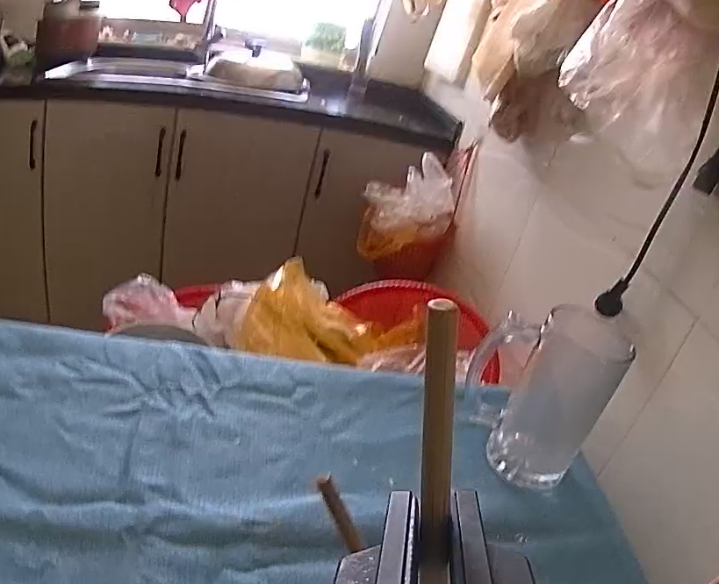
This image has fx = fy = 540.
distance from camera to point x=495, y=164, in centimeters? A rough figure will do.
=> roughly 108 cm
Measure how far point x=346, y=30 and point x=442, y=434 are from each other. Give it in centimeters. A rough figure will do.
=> roughly 183 cm
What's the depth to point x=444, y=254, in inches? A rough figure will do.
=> roughly 51 in
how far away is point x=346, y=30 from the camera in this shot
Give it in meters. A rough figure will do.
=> roughly 1.69 m
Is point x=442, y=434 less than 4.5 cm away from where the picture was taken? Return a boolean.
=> false
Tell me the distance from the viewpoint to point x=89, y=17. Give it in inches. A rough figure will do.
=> roughly 54 in
